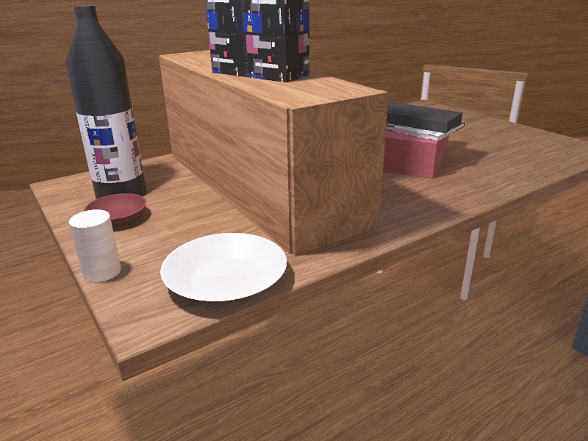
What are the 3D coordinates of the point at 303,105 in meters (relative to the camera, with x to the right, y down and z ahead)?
(0.012, -0.142, 0.603)

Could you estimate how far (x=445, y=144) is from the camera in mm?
1027

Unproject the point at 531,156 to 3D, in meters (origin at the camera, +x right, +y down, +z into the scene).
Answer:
(0.491, -0.132, 1.014)

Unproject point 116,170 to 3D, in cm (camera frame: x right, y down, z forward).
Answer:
(-29.6, -8.3, 81.5)

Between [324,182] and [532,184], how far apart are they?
45.6cm

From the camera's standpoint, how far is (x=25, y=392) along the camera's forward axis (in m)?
1.625

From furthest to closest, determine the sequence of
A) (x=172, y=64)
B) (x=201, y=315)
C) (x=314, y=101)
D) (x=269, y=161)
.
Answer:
1. (x=172, y=64)
2. (x=269, y=161)
3. (x=314, y=101)
4. (x=201, y=315)

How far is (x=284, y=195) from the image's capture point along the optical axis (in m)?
0.655

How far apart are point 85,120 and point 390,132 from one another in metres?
0.544

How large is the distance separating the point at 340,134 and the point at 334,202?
0.320 ft

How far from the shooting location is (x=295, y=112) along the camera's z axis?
59.1 cm

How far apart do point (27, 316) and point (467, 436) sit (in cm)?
169.7

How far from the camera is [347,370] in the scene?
1.690 metres

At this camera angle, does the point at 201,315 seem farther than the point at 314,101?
No

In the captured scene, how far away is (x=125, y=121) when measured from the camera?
79.6 cm

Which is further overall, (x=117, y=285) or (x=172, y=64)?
(x=172, y=64)

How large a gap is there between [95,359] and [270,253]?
1369mm

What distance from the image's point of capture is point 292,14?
2.275ft

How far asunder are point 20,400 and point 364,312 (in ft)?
4.094

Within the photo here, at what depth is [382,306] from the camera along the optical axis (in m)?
1.998

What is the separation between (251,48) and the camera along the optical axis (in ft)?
2.412

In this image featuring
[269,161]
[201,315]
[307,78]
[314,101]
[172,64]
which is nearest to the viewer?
[201,315]
